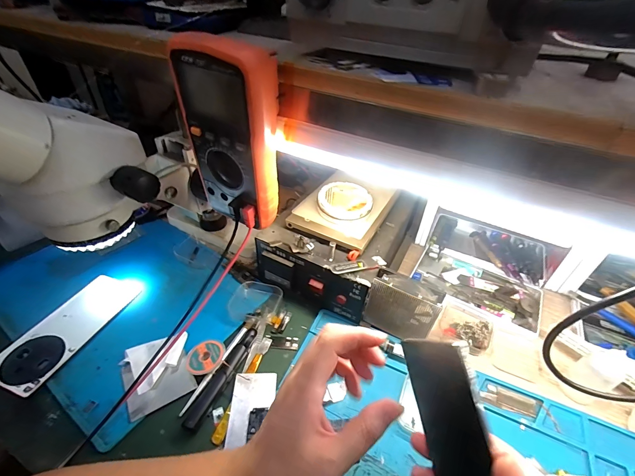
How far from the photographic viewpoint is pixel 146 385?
33.3 cm

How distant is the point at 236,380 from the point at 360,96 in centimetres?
31.6

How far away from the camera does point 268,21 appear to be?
13.79 inches

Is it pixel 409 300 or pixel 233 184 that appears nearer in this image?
pixel 233 184

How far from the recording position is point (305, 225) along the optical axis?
0.413m

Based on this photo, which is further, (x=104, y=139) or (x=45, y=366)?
(x=45, y=366)

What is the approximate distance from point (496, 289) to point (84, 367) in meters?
0.555

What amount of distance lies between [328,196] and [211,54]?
22.3cm

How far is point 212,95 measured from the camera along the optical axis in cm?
25.8

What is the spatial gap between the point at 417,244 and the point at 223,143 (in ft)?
1.236

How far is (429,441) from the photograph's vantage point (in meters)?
0.256

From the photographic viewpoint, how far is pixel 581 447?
30.9cm

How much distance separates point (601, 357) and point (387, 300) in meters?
0.226

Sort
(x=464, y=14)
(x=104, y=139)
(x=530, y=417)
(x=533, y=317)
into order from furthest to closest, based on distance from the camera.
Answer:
(x=533, y=317) → (x=530, y=417) → (x=104, y=139) → (x=464, y=14)

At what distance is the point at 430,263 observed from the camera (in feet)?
1.673

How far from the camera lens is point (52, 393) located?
32.9cm

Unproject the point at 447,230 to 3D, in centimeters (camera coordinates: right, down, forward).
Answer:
(23.7, -1.4, 56.2)

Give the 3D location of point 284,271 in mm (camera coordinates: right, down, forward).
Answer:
(-43, 45, 411)

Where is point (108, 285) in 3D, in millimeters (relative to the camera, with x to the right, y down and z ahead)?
(-298, 67, 440)

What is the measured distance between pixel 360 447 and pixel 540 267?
43.5cm

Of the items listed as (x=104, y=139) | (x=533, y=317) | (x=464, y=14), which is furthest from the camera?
(x=533, y=317)

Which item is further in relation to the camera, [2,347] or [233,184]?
[2,347]

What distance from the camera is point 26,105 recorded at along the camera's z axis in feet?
0.740
